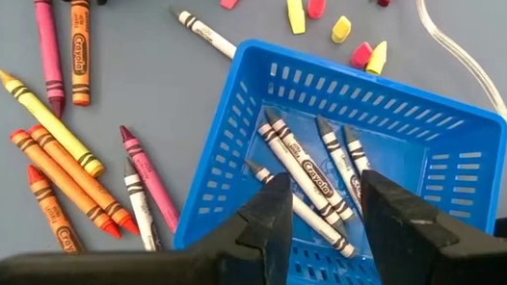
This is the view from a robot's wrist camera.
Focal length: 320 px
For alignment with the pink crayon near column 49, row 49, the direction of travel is left.
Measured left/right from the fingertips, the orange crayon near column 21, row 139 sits 179 mm to the left.
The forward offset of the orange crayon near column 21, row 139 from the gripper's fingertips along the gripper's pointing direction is 81 mm.
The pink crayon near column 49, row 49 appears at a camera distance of 201 mm.
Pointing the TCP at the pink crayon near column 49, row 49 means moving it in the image up.
